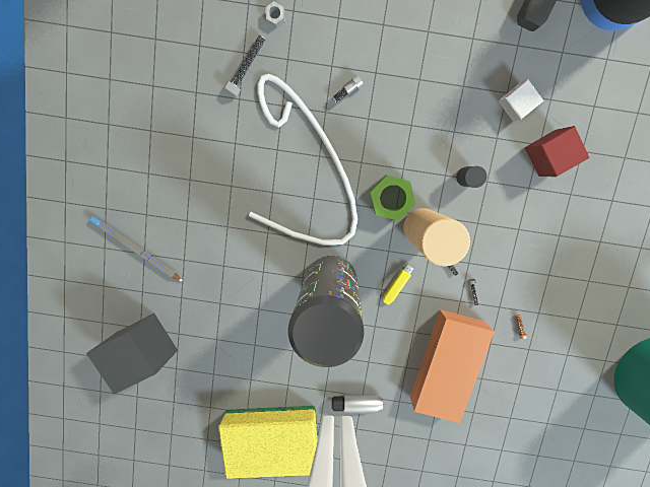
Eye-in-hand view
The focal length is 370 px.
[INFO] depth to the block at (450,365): 36.8 cm
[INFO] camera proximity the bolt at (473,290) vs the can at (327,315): The can
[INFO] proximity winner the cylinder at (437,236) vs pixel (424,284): The cylinder at (437,236)
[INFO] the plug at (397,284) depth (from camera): 37.2 cm
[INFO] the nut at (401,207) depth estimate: 34.8 cm
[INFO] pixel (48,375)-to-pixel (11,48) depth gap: 71.3 cm
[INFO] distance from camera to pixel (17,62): 114.0 cm
